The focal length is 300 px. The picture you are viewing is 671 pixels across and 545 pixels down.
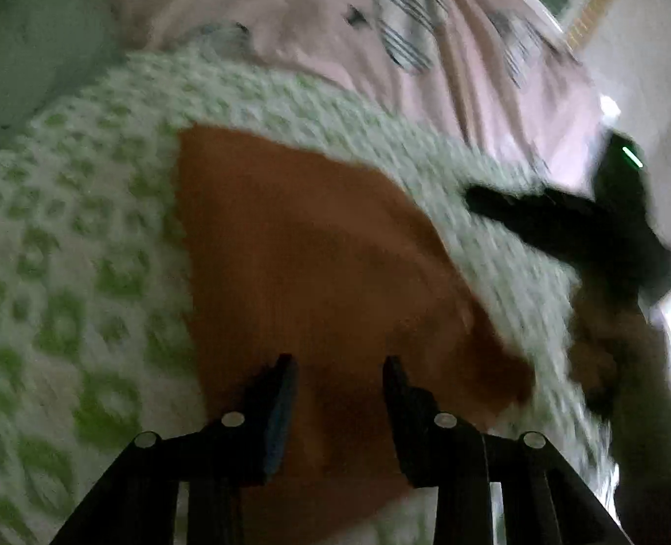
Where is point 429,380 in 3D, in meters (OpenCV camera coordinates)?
(0.066, 0.076, 0.197)

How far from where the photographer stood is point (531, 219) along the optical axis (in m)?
0.189

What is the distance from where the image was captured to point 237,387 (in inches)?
6.15

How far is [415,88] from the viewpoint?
1.607ft

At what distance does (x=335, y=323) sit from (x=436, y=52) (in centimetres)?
53.1

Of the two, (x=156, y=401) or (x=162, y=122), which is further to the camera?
(x=162, y=122)

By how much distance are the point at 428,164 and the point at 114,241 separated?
0.471m

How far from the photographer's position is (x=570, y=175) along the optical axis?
0.747 m

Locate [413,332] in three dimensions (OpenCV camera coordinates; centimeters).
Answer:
(5.6, 4.3, 21.1)

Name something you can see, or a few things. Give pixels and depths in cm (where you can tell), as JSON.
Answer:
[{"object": "pink patterned sheet", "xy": [327, 39], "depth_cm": 38.7}, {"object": "orange garment", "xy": [307, 260], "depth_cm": 21.6}, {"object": "green-and-white checked blanket", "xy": [52, 260]}]

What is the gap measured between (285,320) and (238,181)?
119 mm

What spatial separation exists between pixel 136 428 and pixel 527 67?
87.2 cm

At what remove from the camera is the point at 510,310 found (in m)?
0.333

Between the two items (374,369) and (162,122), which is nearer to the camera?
(374,369)

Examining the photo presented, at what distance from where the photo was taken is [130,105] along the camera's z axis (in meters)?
0.256

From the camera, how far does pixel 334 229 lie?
23.8 centimetres

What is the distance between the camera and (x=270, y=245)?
21.0 cm

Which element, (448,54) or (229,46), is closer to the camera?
(229,46)
